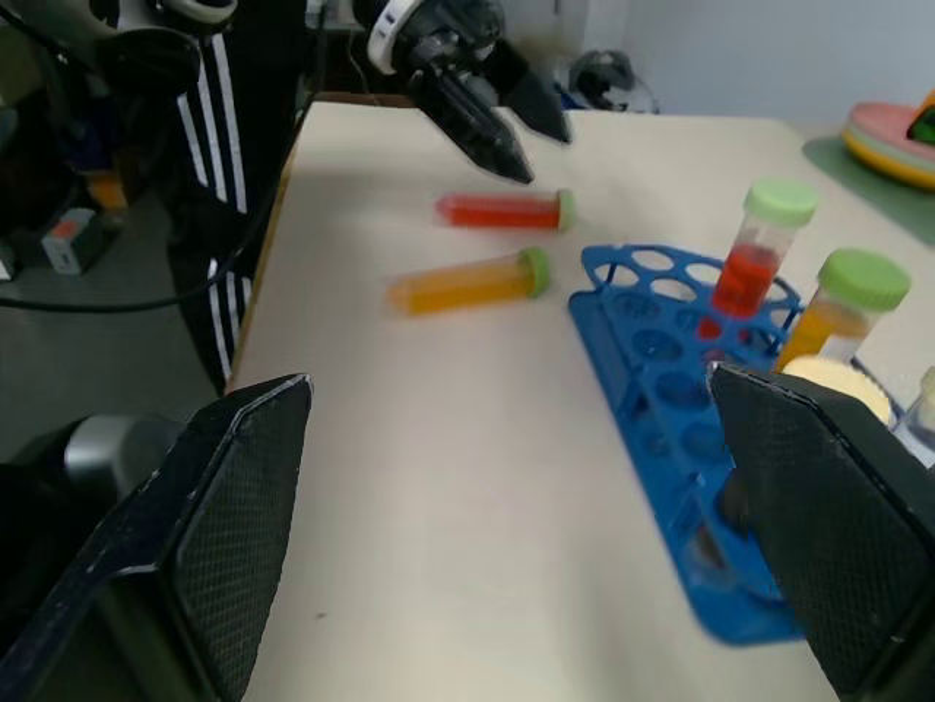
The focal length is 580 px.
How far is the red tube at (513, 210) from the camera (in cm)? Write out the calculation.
Physical span ≈ 11.2 cm
Endpoints: (437, 210), (571, 210)
Span in pixels = 571 − 437 = 134 px
Distance = focal length × physical span / span in pixels = 580 × 11.2 / 134 = 48.5 cm
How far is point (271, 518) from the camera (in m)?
0.079
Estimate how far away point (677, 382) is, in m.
0.301
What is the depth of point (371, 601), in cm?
24.6
